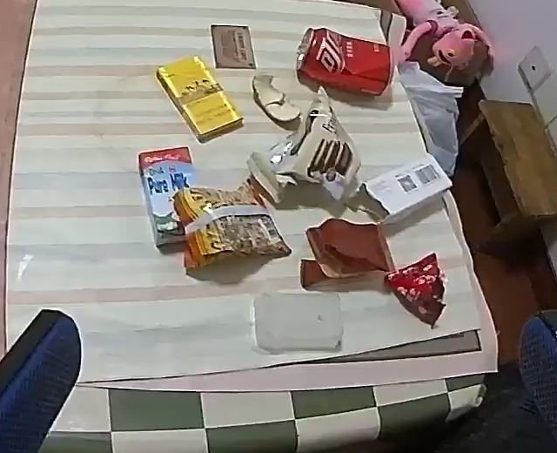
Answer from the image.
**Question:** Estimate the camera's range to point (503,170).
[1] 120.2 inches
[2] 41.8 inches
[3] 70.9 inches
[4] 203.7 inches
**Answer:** [2] 41.8 inches

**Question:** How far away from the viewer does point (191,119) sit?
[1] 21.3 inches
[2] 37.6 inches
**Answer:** [1] 21.3 inches

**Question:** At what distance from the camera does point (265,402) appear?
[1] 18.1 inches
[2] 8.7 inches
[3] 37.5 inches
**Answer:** [1] 18.1 inches

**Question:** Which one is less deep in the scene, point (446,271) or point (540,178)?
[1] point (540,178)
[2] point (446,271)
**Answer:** [2] point (446,271)

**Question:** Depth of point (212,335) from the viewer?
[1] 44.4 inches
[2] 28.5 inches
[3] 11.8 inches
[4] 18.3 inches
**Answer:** [4] 18.3 inches

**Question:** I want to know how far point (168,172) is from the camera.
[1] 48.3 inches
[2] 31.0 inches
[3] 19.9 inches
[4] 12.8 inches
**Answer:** [3] 19.9 inches

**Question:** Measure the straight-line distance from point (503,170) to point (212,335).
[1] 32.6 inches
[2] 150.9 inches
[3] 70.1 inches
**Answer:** [1] 32.6 inches

